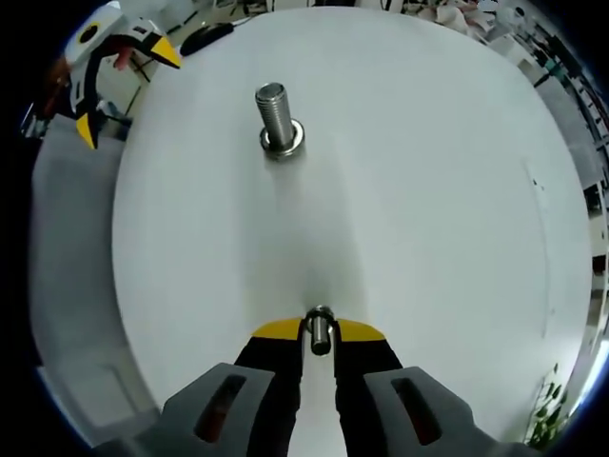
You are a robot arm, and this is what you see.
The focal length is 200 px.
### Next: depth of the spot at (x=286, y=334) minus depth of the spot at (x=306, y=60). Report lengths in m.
Around -0.103 m.

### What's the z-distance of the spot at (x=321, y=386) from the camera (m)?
Around 0.130 m.

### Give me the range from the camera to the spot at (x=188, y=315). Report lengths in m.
Around 0.142 m.

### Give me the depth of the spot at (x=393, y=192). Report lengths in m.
Around 0.154 m.

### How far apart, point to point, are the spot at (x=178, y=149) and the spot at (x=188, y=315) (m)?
Around 0.167 m.

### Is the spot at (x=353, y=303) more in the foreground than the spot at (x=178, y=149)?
Yes.

